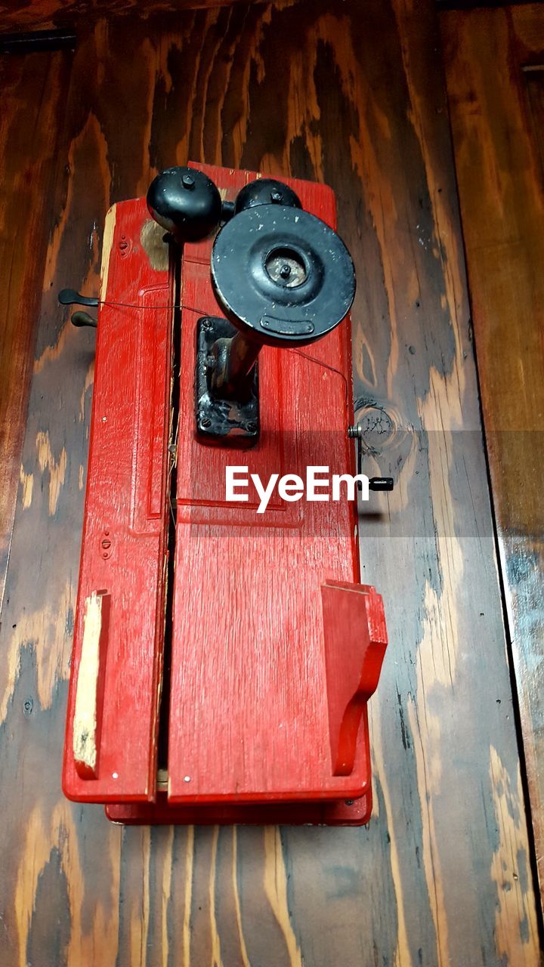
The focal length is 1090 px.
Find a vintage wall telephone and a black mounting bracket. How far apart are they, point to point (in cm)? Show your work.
Vintage wall telephone: at (199, 566), depth ≈ 77.1 cm
Black mounting bracket: at (211, 399), depth ≈ 81.1 cm
Gap in the image plane ≈ 12.2 cm
Depth gap = 81.1 - 77.1 = 4.0 cm
Distance = √(gap in the image plane² + depth gap²) = √(12.2² + 4.0²) = 12.8 cm
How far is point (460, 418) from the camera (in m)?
1.013
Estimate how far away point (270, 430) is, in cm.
82.8
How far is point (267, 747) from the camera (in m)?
0.738
